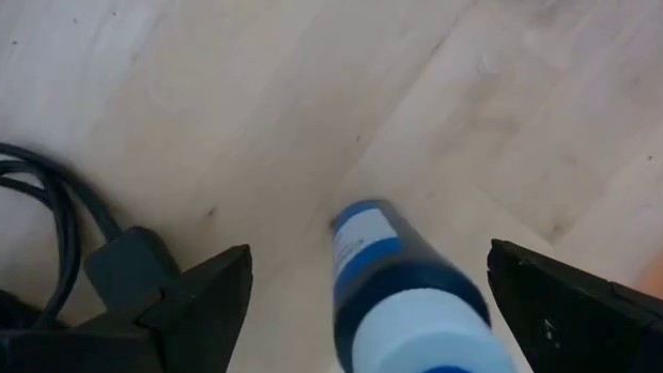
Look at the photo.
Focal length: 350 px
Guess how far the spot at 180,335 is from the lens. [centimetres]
6.6 cm

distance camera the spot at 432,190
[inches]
5.7 in

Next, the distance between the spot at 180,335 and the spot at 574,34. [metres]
0.171 m

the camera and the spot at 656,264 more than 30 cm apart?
no

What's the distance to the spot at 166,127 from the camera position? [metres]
0.137 m

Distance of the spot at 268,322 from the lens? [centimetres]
15.0 cm

